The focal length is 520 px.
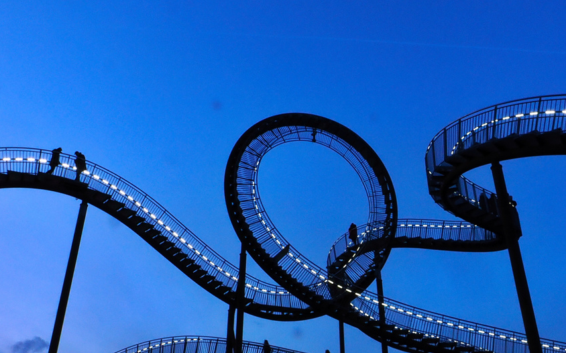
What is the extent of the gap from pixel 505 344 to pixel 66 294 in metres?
17.7

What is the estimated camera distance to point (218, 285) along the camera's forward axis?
943 inches

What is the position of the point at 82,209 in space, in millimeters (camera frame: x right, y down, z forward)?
(-8785, 1539, 23540)

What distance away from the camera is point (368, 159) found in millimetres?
25760

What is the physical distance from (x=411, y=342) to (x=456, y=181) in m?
6.90

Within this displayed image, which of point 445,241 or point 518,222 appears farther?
point 445,241

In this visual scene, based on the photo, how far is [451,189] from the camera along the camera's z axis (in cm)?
2072

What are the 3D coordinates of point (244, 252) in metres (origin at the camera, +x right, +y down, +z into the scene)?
(-1.73, 3.53, 23.72)

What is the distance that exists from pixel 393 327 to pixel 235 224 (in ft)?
27.7

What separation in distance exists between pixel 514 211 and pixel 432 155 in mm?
4574

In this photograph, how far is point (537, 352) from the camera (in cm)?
1610

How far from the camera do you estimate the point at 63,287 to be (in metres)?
21.6

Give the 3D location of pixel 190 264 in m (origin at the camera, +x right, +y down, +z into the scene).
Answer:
(-4.25, 4.14, 24.10)

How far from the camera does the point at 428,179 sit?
20334mm

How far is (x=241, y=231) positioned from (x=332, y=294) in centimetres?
508

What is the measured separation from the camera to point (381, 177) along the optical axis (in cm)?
2542

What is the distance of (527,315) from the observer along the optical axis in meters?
16.9

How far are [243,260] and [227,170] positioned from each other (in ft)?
13.7

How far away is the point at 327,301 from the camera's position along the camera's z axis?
22.6 meters
